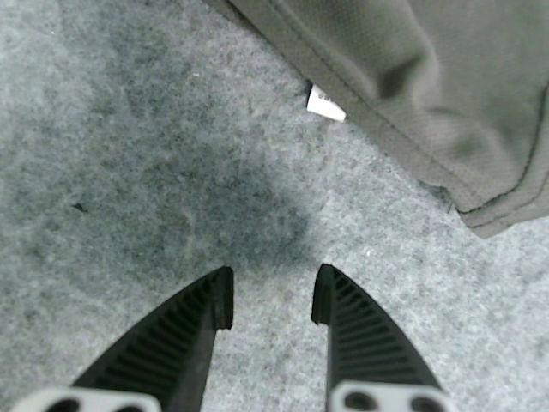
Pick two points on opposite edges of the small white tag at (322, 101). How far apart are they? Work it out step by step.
Physical size ≈ 1.2 cm
Opposite edges: (308, 97), (340, 108)
Size in the image = √((340 − 308)² + (108 − 97)²) = 34 px
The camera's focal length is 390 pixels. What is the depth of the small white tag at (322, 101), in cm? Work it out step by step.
Depth = focal length × physical size / size in the image = 390 × 1.2 / 34 = 13.8 cm
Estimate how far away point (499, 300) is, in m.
0.14
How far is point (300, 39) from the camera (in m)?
0.14
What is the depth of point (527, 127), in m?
0.14
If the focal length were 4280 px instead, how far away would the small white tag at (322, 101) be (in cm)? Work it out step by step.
Depth = focal length × physical size / size in the image = 4280 × 1.2 / 34 = 151.1 cm
